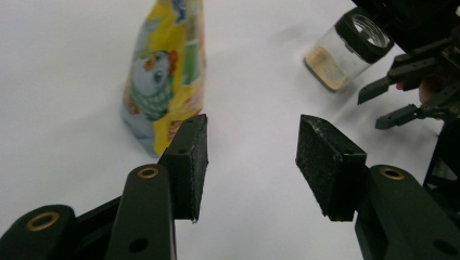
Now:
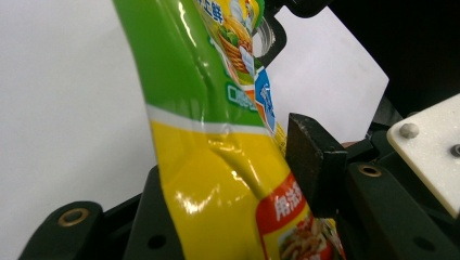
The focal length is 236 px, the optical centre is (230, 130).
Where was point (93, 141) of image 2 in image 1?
[271, 92]
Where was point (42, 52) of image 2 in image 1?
[242, 40]
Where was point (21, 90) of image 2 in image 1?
[235, 57]
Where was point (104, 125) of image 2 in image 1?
[275, 85]
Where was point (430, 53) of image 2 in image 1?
out of view
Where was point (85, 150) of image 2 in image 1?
[267, 96]
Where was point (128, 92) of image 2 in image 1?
[285, 70]
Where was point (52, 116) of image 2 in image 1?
[250, 74]
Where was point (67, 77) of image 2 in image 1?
[255, 55]
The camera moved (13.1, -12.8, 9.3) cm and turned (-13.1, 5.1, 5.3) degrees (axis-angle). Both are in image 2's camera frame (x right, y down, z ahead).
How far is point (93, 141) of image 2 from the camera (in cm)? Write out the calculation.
Same point in image 1: (271, 92)
Lens distortion: small
Without the rotation = (271, 92) rotated by (13.1, -5.1, -5.3) degrees = (245, 31)
Disparity in x = 245 - 93 = 152 px
Pixels from centre = 245 - 230 = 15 px
Depth = (focal length * move right - pixels from centre * move ahead) / disparity = (236 * 13.1 - 15 * 9.3) / 152 = (3091.6 - 139.5) / 152 = 2952.1 / 152 = 19.4 cm
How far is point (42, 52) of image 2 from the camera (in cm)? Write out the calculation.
Same point in image 1: (242, 40)
Lens distortion: small
Without the rotation = (242, 40) rotated by (13.1, -5.1, -5.3) degrees = (209, -29)
Disparity in x = 209 - 42 = 167 px
Pixels from centre = 209 - 230 = -21 px
Depth = (focal length * move right - pixels from centre * move ahead) / disparity = (236 * 13.1 - (-21) * 9.3) / 167 = (3091.6 - (-195.3)) / 167 = 3286.9 / 167 = 19.7 cm
